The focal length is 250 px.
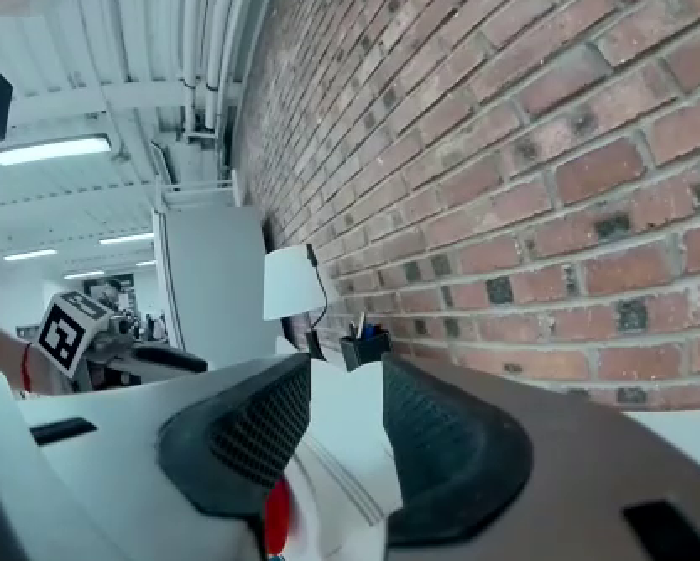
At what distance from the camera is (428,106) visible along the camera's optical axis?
0.37 metres

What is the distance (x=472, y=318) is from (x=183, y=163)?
316.5cm

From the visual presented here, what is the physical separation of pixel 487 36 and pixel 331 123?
19.38 inches

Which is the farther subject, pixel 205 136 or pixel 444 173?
pixel 205 136

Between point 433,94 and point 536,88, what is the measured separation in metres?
0.18

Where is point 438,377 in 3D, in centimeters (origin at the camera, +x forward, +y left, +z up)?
(9.0, -3.2, -3.6)

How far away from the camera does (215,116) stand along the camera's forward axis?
1660 mm

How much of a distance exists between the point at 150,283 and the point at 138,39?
15.454ft

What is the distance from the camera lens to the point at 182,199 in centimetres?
167.4

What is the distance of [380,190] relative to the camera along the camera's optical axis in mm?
540

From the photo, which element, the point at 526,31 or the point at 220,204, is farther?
the point at 220,204

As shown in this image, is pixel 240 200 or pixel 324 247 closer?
pixel 324 247

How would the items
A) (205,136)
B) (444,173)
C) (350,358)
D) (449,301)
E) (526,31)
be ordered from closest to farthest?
(526,31) → (444,173) → (449,301) → (350,358) → (205,136)

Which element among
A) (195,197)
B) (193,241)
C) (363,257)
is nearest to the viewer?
(363,257)

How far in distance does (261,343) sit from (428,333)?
39.32 inches

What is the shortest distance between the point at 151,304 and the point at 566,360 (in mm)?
5996

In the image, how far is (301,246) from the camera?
2.140 ft

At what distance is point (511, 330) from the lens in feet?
1.19

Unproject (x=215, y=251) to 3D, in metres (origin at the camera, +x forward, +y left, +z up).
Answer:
(1.196, 0.686, 0.133)

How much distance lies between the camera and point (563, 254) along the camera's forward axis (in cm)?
27.1

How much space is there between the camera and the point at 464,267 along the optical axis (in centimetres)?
41.1

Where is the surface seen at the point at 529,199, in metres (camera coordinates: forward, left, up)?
(0.288, -0.243, 0.100)

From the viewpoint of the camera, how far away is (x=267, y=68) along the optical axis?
100.9 centimetres
